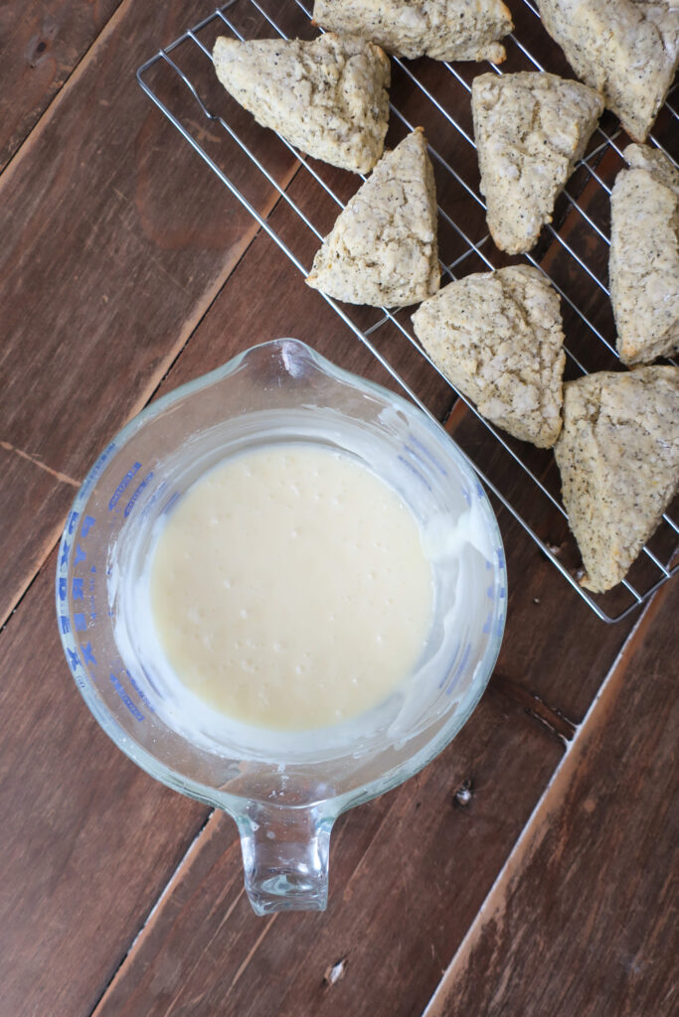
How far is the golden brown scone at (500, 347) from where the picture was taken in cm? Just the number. 47.7
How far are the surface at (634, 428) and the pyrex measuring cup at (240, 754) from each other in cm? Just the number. 19.3
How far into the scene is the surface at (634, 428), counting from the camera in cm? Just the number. 47.9
